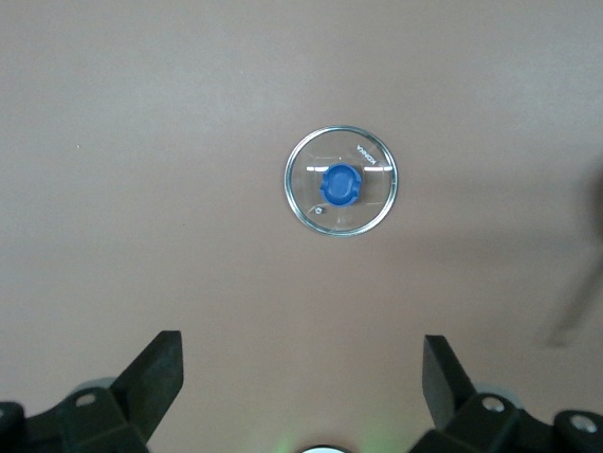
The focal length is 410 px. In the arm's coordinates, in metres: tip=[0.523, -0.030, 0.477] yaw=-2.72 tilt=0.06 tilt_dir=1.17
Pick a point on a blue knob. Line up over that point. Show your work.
Blue knob: pixel (341, 185)
Spot straight below the gripper: (336, 203)
Offset right in the picture ≈ 0.008 m
Offset up in the picture ≈ 0.033 m
Picture right, in the arm's axes = (cos(yaw), sin(yaw)) = (cos(-2.72), sin(-2.72)) = (-0.912, -0.409)
Picture up, in the arm's axes = (-sin(yaw), cos(yaw)) = (0.409, -0.912)
Move = offset right · picture right + offset up · picture up = 0.008 · (-0.912, -0.409) + 0.033 · (0.409, -0.912) = (0.006, -0.033) m
Goal = tip + move = (0.523, -0.030) + (0.006, -0.033) = (0.529, -0.063) m
Length of the move = √(0.006² + (-0.033)²) = 0.034 m
Lined up already (within 0.02 m)? 0.034 ≥ 0.02, so no
